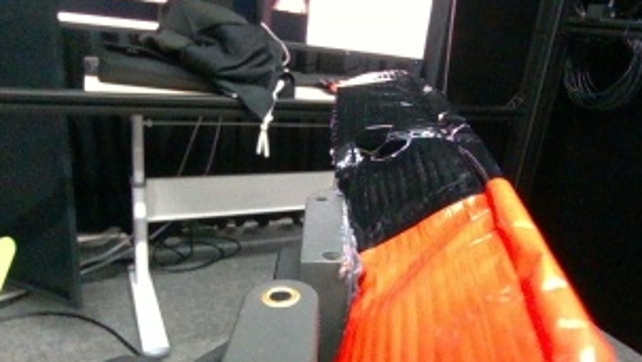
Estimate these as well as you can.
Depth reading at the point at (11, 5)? 1.08 m.
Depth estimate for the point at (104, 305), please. 1.50 m.
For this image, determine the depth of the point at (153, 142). 1.68 m.
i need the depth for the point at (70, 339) 1.34 m.
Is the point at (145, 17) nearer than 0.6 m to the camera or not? No.
